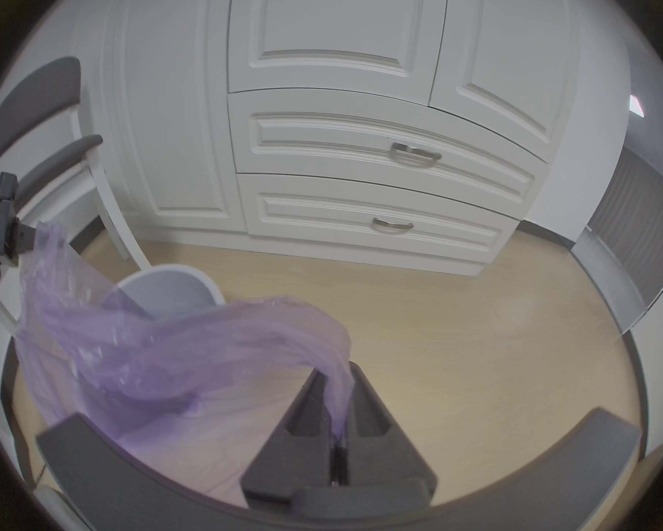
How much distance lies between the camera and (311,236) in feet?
1.686

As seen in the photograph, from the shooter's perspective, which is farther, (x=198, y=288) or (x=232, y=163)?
(x=232, y=163)

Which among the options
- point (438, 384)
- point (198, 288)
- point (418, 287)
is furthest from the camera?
point (418, 287)

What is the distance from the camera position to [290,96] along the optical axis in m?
0.281

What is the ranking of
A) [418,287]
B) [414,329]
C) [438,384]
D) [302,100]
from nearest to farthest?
[302,100]
[438,384]
[414,329]
[418,287]

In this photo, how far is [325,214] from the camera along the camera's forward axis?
46.5 centimetres

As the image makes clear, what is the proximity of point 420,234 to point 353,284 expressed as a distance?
0.232 meters

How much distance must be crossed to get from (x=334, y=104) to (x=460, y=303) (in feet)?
2.022

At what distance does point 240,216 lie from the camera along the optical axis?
48.4 cm

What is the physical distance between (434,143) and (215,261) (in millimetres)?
671

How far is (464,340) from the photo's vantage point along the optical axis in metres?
0.420

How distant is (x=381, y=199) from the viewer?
424 mm

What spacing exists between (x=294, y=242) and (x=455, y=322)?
51.9cm

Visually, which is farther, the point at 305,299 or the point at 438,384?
the point at 305,299

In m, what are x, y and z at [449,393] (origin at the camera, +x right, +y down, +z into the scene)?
(0.260, 0.282, 0.324)

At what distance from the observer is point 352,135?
1.078 ft

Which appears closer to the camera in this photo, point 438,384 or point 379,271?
point 438,384

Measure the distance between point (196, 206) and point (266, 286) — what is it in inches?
12.39

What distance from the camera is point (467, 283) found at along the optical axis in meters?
0.575

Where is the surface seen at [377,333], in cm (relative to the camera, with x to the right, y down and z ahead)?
(11.0, 16.1, 42.8)

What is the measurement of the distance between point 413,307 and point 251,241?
0.513 meters

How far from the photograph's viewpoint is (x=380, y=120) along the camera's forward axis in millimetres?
303

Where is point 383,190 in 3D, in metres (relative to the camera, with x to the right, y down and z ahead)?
(0.119, -0.171, 0.408)
